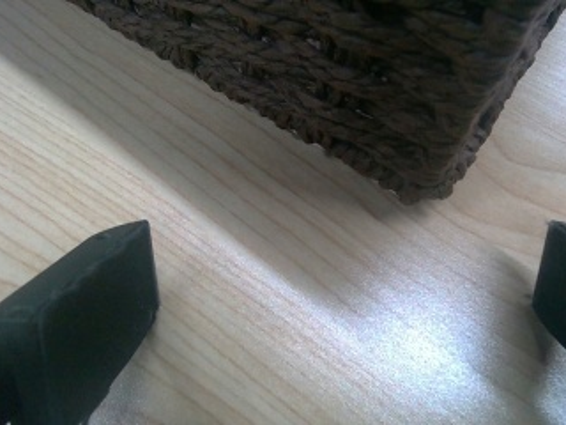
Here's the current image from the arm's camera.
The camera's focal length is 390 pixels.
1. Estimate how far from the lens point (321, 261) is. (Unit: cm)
Roughly 10.2 centimetres
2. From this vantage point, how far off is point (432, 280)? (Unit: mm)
Roughly 97 millimetres
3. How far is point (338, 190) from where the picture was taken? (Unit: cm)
Roughly 11.1 centimetres
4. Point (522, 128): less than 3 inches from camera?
No
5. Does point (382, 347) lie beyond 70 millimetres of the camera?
Yes
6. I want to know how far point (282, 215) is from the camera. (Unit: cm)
Roughly 10.8 centimetres
